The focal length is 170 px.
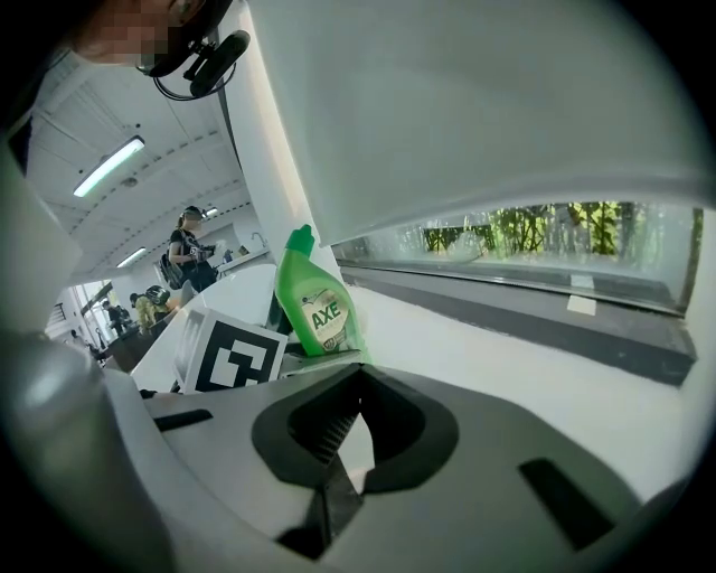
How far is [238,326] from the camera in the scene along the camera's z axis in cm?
11.1

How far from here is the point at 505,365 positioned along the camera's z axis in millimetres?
171

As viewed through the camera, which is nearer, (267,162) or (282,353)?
(282,353)

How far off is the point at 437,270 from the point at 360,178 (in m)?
0.281

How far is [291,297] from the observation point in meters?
0.184

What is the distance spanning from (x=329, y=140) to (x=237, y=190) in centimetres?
442.4

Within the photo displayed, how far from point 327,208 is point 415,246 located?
0.931 ft

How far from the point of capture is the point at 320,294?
202mm

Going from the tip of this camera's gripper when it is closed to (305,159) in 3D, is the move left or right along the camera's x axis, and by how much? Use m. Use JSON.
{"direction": "left", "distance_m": 0.141}

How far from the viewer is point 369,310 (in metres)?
0.455

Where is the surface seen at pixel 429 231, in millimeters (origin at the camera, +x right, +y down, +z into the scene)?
(191, -143, 436)

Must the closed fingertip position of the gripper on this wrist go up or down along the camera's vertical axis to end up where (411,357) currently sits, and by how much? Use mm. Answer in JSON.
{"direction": "down", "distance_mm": 70}

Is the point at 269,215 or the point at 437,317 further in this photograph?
the point at 269,215

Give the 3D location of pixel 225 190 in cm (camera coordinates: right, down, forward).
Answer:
(-304.1, -209.3, 296.9)

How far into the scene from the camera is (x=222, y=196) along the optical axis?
9.805 feet

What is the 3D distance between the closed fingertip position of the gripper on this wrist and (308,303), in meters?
0.105

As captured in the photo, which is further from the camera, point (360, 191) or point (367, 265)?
point (367, 265)

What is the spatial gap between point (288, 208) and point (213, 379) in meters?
0.559

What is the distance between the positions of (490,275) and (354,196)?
0.992 feet

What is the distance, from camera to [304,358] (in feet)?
0.574

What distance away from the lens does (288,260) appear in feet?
0.619

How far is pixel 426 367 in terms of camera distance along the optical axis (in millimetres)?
230

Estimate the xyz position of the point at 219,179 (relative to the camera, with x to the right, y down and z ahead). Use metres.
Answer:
(-2.871, -2.127, 2.570)

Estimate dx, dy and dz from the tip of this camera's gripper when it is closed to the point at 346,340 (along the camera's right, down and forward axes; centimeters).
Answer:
(-1.0, 2.3, 11.0)

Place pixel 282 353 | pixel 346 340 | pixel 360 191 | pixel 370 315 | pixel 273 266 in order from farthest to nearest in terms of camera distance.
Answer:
pixel 273 266
pixel 370 315
pixel 360 191
pixel 346 340
pixel 282 353

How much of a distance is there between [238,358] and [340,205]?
1.082 feet

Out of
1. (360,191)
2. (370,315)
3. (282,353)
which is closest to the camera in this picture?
(282,353)
